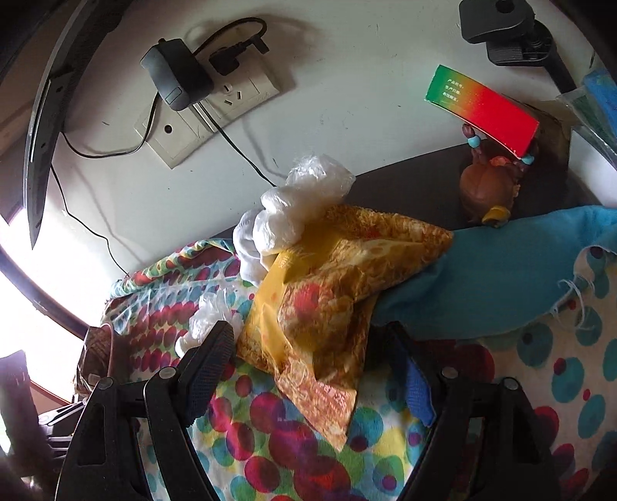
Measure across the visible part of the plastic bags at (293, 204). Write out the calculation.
Real size ≈ 6.9 cm
Opposite edges: (254, 241), (338, 163)
Size in pixels = √((338 − 254)² + (241 − 163)²) = 115 px
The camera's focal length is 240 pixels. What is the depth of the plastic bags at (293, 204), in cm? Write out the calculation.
Depth = focal length × real size ÷ size in pixels = 240 × 6.9 ÷ 115 = 14.4 cm
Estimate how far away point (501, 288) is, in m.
0.102
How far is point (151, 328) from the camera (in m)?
0.283
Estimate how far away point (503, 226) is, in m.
0.117
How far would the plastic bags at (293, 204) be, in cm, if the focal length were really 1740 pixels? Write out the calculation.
Depth = focal length × real size ÷ size in pixels = 1740 × 6.9 ÷ 115 = 104.4 cm
